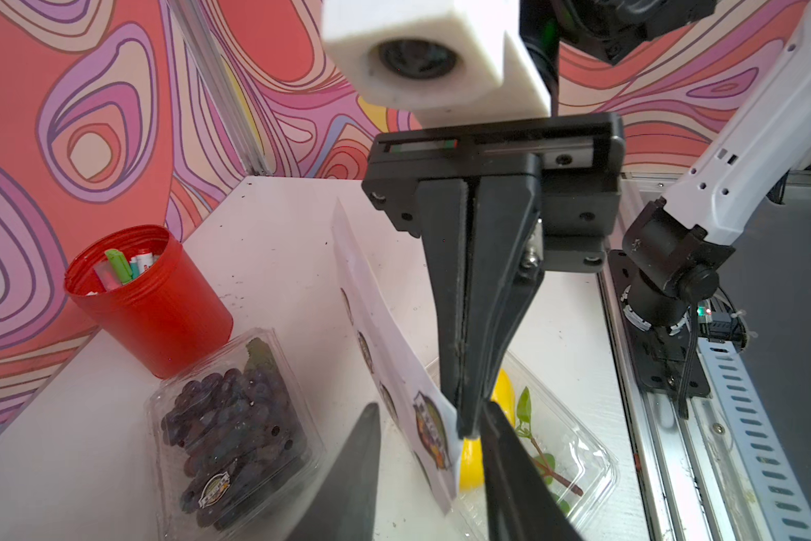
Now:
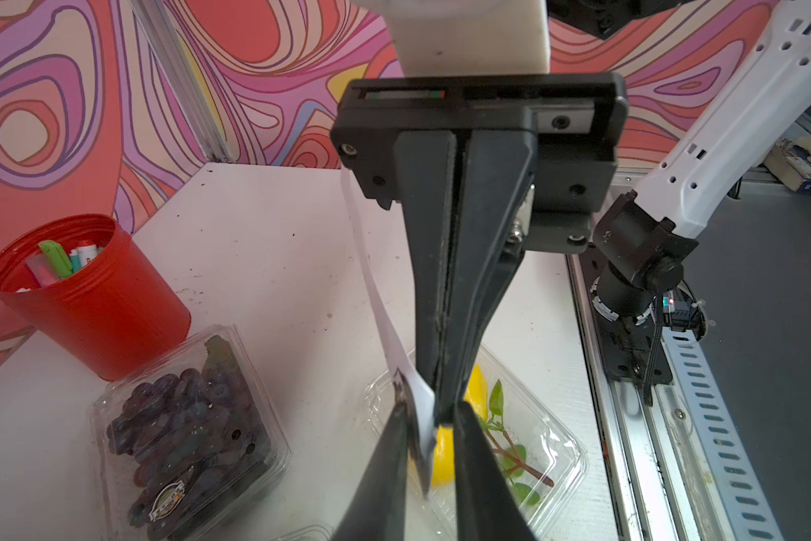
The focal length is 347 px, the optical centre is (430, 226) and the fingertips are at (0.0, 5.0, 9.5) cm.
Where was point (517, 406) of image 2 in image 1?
[545, 414]
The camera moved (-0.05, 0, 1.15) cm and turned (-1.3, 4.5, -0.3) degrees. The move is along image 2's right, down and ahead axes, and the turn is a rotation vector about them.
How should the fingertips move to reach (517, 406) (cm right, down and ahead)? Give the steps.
In image 1: (545, 414)
Lens distortion: small
Corrected for the turn = (545, 414) rotated by (1.3, -4.5, 0.3) degrees = (513, 400)
Disparity in y = 400 - 406 = -6 px, too small to triangulate
Estimated depth: about 32.1 cm
Right of the camera: about 8.0 cm
Down from the camera: about 15.7 cm
Offset = (right, down, depth) - fingertips = (8.0, 15.7, 32.1) - (0.0, 5.0, 9.5) = (8.0, 10.7, 22.6) cm
Is that point where the fingertips would close? no
